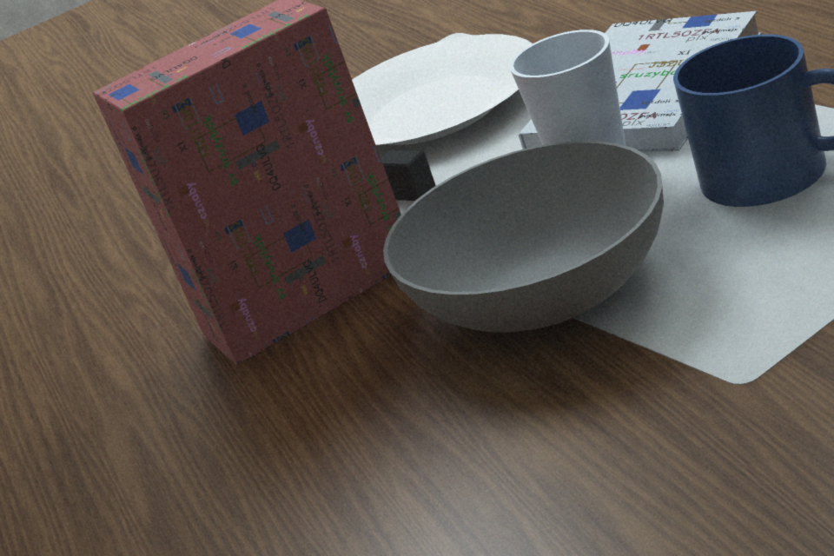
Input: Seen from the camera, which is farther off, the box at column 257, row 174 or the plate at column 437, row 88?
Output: the plate
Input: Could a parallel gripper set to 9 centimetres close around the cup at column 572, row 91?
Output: yes
